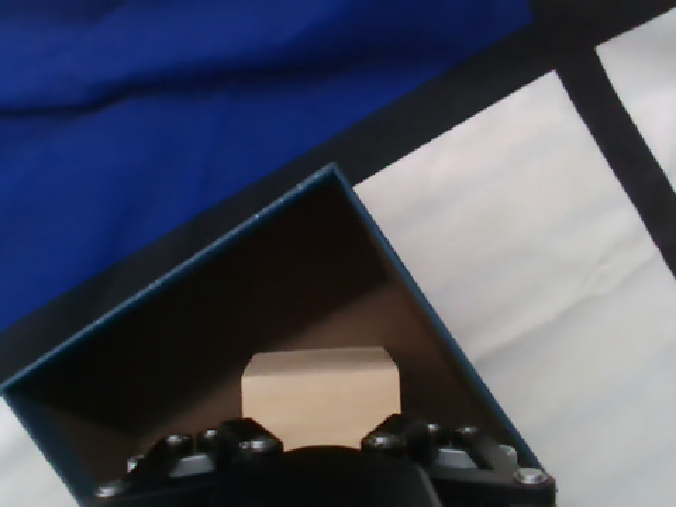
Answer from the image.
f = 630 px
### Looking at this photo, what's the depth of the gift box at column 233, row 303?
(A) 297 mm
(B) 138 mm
(A)

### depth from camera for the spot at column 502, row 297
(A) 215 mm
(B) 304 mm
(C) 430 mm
(B)

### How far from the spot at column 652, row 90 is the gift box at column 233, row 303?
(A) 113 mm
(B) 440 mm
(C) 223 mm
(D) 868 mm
(C)

